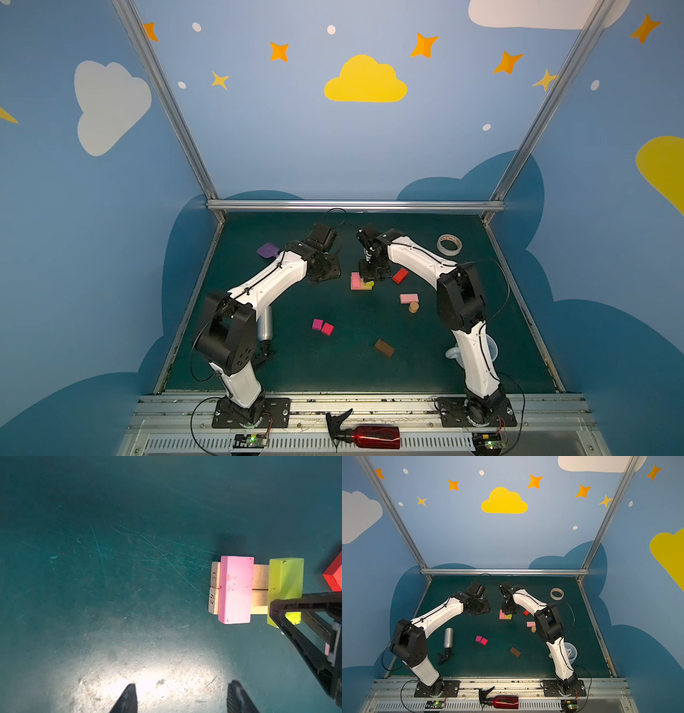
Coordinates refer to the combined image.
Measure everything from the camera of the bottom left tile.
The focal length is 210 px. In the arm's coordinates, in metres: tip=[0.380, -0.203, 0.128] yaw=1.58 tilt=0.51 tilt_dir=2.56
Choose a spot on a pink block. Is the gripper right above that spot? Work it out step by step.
Pink block: pixel (236, 590)
Where the gripper would land: (143, 616)
Error right in the image ~ 0.082 m
Error up in the image ~ 0.024 m
Image right, in the arm's axes = (cos(yaw), sin(yaw)) = (cos(1.58), sin(1.58)) = (-0.009, 1.000)
Image up, in the arm's axes = (-sin(yaw), cos(yaw)) = (-1.000, -0.009)
Move = error right * image right + error up * image up = 0.082 * (-0.009, 1.000) + 0.024 * (-1.000, -0.009) = (-0.025, 0.082) m
New position = tip + move = (0.380, -0.203) + (-0.025, 0.082) = (0.355, -0.121) m
Length of the move = sqrt((-0.025)**2 + 0.082**2) = 0.086 m
Lined up (within 0.02 m)? 0.086 >= 0.02, so no
